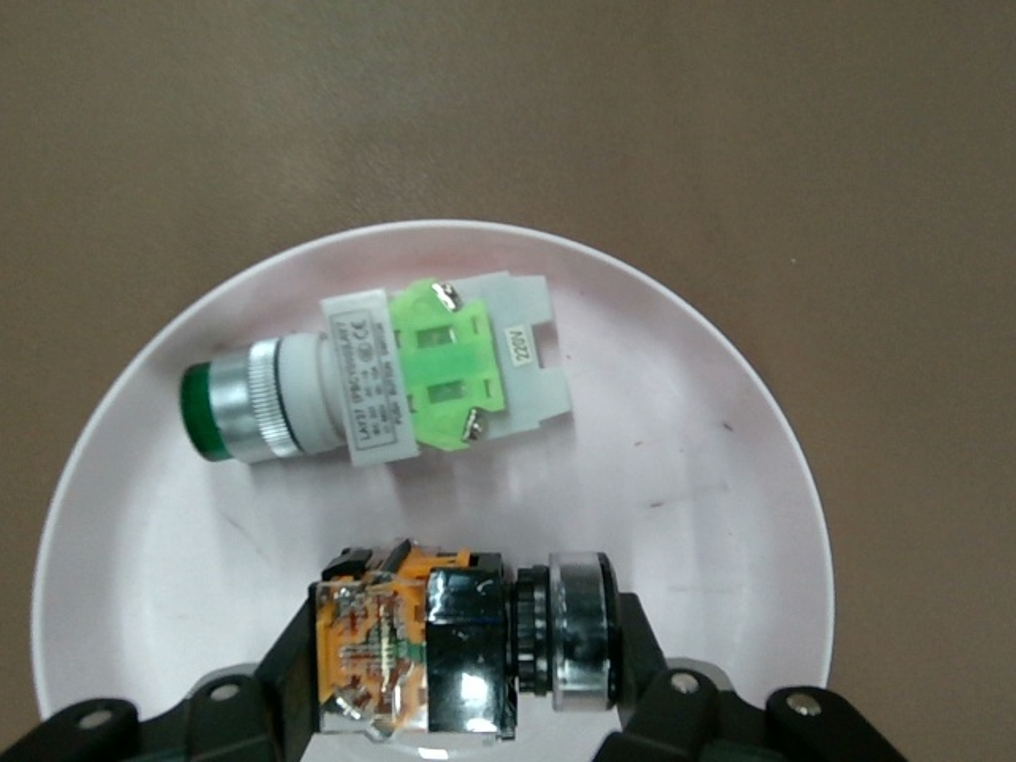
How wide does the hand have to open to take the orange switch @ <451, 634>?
around 3.9 cm
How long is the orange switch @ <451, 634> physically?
around 6.6 cm
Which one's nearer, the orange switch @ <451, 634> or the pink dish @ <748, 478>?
the orange switch
